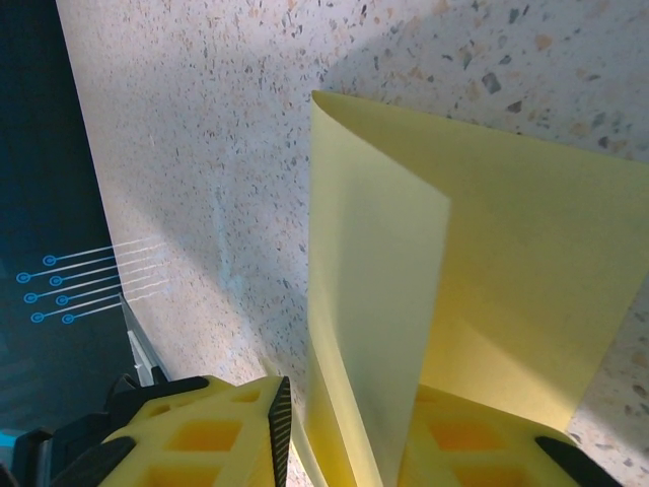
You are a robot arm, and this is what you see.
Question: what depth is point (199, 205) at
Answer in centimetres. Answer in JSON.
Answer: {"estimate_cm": 25.3}

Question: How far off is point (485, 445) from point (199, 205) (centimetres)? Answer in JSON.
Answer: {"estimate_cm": 22.5}

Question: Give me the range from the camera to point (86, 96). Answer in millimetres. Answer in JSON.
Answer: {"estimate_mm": 491}

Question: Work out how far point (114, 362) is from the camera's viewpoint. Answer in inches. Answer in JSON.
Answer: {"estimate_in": 29.2}

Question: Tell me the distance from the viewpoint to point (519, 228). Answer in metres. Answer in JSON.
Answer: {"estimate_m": 0.087}

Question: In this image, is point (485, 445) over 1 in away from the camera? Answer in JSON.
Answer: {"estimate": true}

